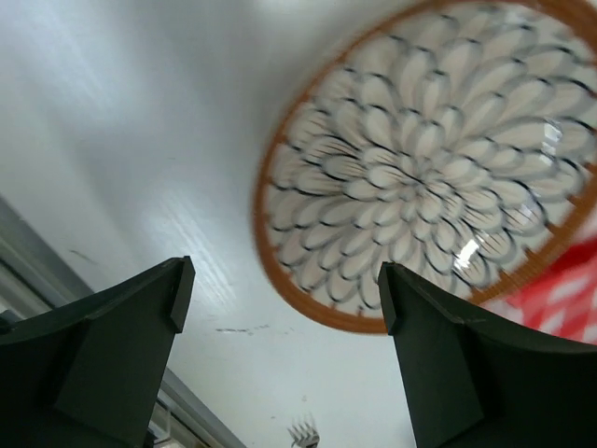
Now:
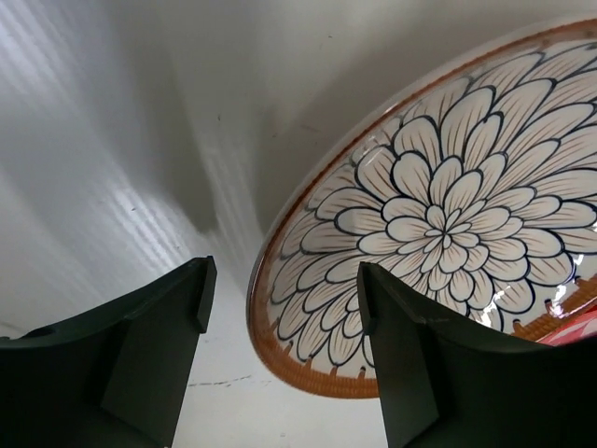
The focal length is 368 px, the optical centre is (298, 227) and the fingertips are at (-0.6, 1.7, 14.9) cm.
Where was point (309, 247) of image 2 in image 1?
[303, 187]
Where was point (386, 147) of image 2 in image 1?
[348, 99]
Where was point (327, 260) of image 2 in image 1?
[320, 203]
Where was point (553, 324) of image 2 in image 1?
[536, 271]
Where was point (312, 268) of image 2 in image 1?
[307, 208]
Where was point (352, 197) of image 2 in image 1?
[331, 144]
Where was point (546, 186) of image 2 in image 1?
[501, 137]
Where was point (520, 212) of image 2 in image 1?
[484, 163]
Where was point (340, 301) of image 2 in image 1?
[336, 245]
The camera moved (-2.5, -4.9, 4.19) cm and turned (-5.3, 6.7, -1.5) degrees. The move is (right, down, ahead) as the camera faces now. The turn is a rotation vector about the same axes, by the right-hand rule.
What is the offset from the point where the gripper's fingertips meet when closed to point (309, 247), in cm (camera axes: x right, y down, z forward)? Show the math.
Match in image 1: (303, 187)
Lens distortion: small
Corrected for the turn = (303, 187) rotated by (5.3, -6.7, 1.5) degrees = (261, 151)
Disparity in y = 151 − 247 = -96 px
Pixels from centre = 151 − 227 = -76 px
Depth = (focal length × move down − pixels from centre × move ahead) ÷ disparity = (368 × (-4.9) − (-76) × 4.19) ÷ (-96) = (-1803.2 − (-318.44)) ÷ (-96) = -1484.76 ÷ (-96) = 15.5 cm
Right of the camera = (x − centre x) × depth ÷ focal length = (309 − 298) × 15.5 ÷ 368 = 0.5 cm
Down from the camera = (y − centre y) × depth ÷ focal length = (247 − 227) × 15.5 ÷ 368 = 0.8 cm
Offset = (right, down, depth) − fingertips = (0.5, 0.8, 15.5) − (-0.6, 1.7, 14.9) = (1.1, -0.9, 0.6) cm
Between the fingers? maybe
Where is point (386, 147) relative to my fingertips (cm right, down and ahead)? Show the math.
Match in image 1: (348, 99)
Lens distortion: small
Corrected for the turn = (348, 99) rotated by (5.3, -6.7, 1.5) degrees = (310, 62)
Disparity in y = 62 − 147 = -85 px
Pixels from centre = 62 − 227 = -165 px
Depth = (focal length × move down − pixels from centre × move ahead) ÷ disparity = (368 × (-4.9) − (-165) × 4.19) ÷ (-85) = (-1803.2 − (-691.35)) ÷ (-85) = -1111.85 ÷ (-85) = 13.1 cm
Right of the camera = (x − centre x) × depth ÷ focal length = (386 − 298) × 13.1 ÷ 368 = 3.1 cm
Down from the camera = (y − centre y) × depth ÷ focal length = (147 − 227) × 13.1 ÷ 368 = -2.8 cm
Offset = (right, down, depth) − fingertips = (3.1, -2.8, 13.1) − (-0.6, 1.7, 14.9) = (3.7, -4.5, -1.8) cm
Between the fingers? no
